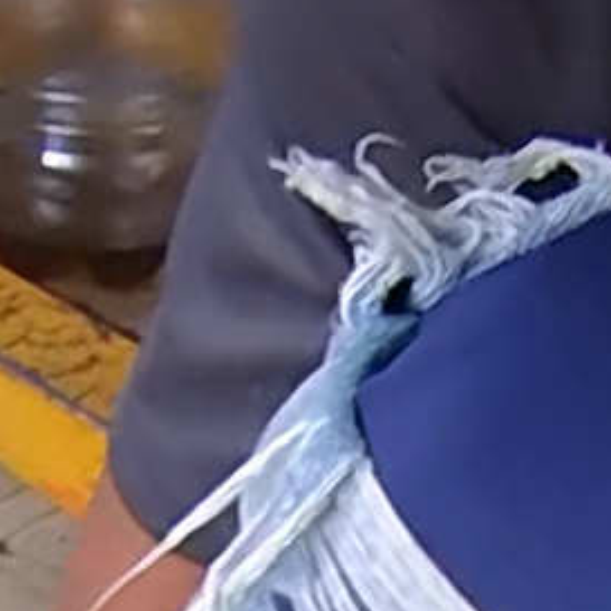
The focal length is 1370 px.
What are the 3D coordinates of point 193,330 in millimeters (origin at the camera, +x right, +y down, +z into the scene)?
(-26, 6, 323)

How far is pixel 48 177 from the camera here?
1.09 metres

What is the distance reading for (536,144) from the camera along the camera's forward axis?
21.3cm

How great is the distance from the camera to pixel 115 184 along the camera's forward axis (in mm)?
1149

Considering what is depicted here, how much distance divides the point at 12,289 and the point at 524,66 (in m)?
0.61

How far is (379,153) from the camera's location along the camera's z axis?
0.21 meters

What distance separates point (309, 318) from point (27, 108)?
954mm

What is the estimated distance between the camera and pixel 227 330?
0.31 metres

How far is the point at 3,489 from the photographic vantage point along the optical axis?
0.90m

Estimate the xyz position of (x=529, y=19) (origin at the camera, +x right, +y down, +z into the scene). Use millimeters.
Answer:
(36, -46, 219)

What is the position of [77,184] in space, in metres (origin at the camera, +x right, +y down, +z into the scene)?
(-0.186, -0.098, 1.108)

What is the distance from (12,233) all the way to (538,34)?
98.0 cm

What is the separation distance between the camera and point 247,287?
0.31 metres

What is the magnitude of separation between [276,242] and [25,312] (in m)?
0.50

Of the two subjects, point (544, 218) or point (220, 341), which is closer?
point (544, 218)

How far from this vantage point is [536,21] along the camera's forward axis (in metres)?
0.22

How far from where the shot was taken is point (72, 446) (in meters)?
0.72

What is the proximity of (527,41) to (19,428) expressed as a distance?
57.2 cm

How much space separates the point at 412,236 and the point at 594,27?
0.05 meters
